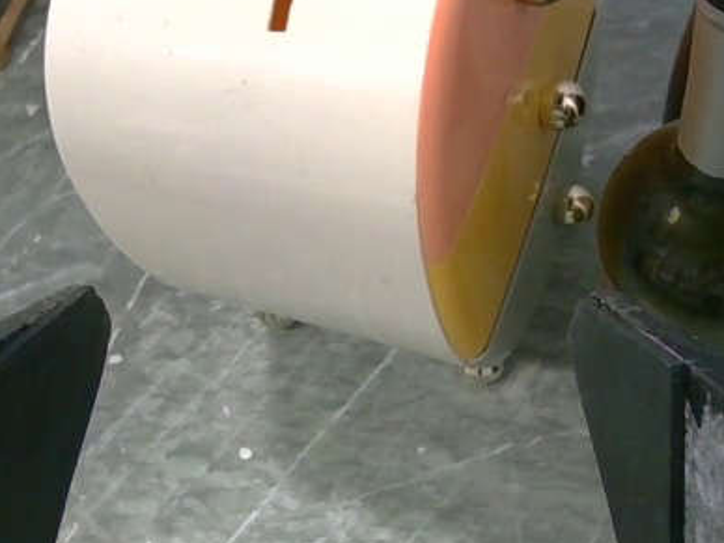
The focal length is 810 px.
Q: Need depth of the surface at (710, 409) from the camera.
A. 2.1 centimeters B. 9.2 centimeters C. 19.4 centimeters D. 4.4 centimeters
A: B.
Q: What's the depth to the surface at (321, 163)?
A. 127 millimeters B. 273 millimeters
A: B.
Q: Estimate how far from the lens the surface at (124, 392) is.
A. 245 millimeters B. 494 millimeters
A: B.
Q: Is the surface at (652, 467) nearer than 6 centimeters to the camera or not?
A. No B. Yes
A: A.
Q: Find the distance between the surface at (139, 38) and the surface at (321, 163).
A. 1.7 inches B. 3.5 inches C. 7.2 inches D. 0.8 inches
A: B.
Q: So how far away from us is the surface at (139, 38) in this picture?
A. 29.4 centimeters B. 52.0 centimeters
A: A.
